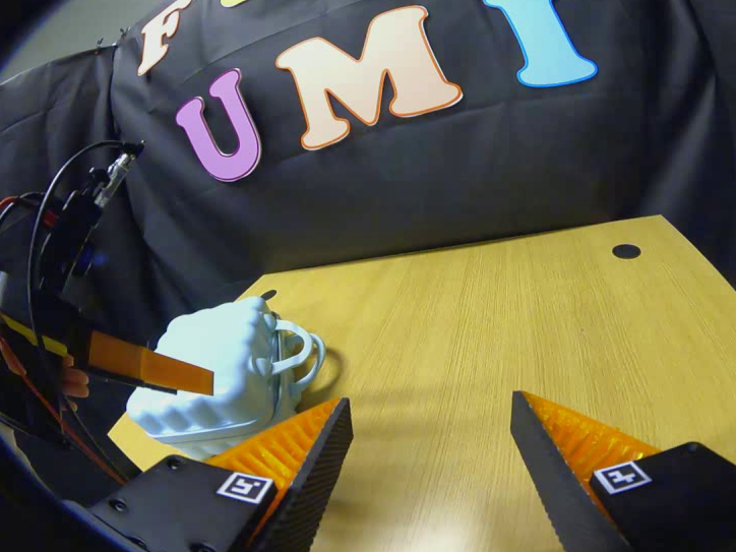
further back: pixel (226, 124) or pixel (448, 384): pixel (226, 124)
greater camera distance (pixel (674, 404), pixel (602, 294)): pixel (602, 294)
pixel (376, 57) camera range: 55 cm
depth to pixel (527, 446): 11 cm
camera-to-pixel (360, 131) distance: 64 cm
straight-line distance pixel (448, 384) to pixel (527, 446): 30 cm
